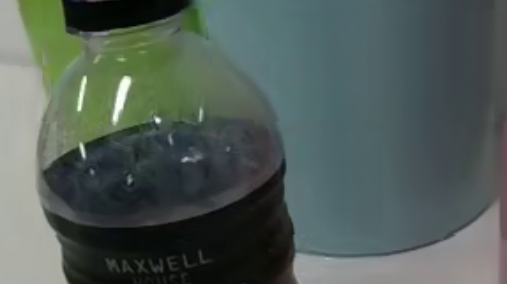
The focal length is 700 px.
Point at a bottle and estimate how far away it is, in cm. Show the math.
Pixel: (161, 189)
Opposite edges: (57, 233), (285, 205)
Size in the image = sqrt((285 - 57)^2 + (233 - 205)^2) = 230 px
Physical size: about 6.0 cm
Distance = focal length * physical size / size in the image = 700 * 6.0 / 230 = 18.3 cm
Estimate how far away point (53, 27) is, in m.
0.426
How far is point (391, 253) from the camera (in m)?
0.354
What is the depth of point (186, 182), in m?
0.167
